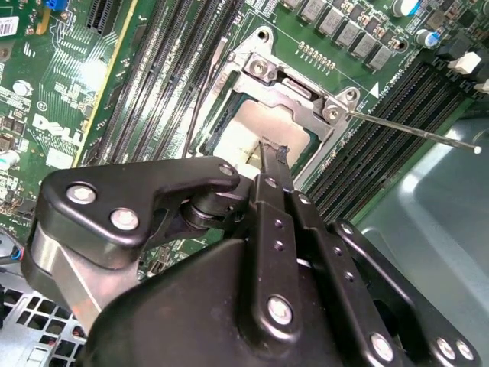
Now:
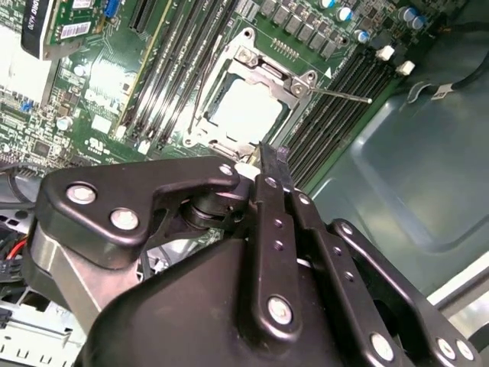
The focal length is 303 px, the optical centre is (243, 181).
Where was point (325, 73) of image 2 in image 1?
[371, 91]
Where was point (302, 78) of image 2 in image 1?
[338, 98]
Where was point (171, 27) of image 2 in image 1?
[150, 26]
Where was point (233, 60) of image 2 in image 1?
[241, 74]
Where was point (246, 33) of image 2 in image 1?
[260, 34]
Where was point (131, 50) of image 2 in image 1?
[94, 60]
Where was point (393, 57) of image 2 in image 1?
[477, 70]
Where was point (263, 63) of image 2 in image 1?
[285, 77]
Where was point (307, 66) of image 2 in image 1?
[346, 82]
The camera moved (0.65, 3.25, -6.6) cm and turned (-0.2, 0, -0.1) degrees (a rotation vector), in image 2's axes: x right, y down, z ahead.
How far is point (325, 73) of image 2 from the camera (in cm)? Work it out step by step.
Same point in image 1: (371, 91)
Lens distortion: small
Without the rotation = (371, 91) rotated by (0.2, 0, 0.1) degrees = (371, 90)
Parallax in x = 371 - 325 = 46 px
Pixels from centre = 371 - 243 = 128 px
Depth = (focal length * move right - pixels from centre * move ahead) / parallax = (303 * 0.65 - 128 * (-6.6)) / 46 = (196.95 - (-844.8)) / 46 = 1041.75 / 46 = 22.6 cm
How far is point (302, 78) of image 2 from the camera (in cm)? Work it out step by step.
Same point in image 1: (338, 98)
Lens distortion: small
Without the rotation = (338, 98) rotated by (0.2, 0, 0.1) degrees = (338, 97)
Parallax in x = 338 - 302 = 36 px
Pixels from centre = 338 - 243 = 95 px
Depth = (focal length * move right - pixels from centre * move ahead) / parallax = (303 * 0.65 - 95 * (-6.6)) / 36 = (196.95 - (-627)) / 36 = 823.95 / 36 = 22.9 cm
